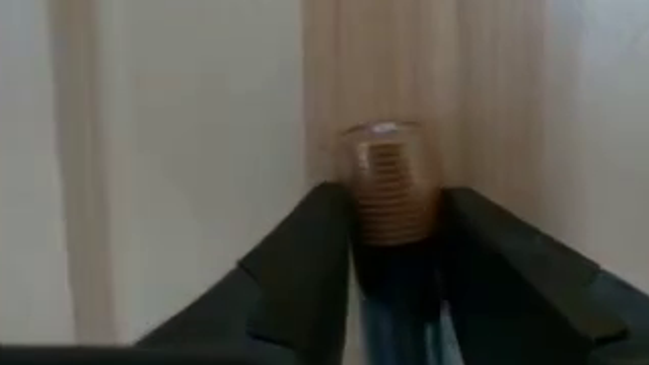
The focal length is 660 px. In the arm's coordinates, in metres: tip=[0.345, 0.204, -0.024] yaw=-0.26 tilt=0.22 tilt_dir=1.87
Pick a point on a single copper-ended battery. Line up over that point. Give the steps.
Single copper-ended battery: pixel (390, 256)
Where the gripper would land: (398, 213)
Gap right in the image ≈ 0.000 m
Gap up in the image ≈ 0.005 m (as if seen from straight overhead; perspective puts the point's pixel below the landing spot)
Image right, in the arm's axes = (cos(yaw), sin(yaw)) = (cos(-0.26), sin(-0.26)) = (0.966, -0.257)
Image up, in the arm's axes = (-sin(yaw), cos(yaw)) = (0.257, 0.966)
Move = gap right × image right + gap up × image up = 0.000 × (0.966, -0.257) + 0.005 × (0.257, 0.966) = (0.001, 0.005) m
Target = tip + move = (0.345, 0.204) + (0.001, 0.005) = (0.346, 0.209) m
Length of the move = √(0.001² + 0.005²) = 0.005 m
Lined up before moving (within 0.02 m)? 0.005 < 0.02, so yes
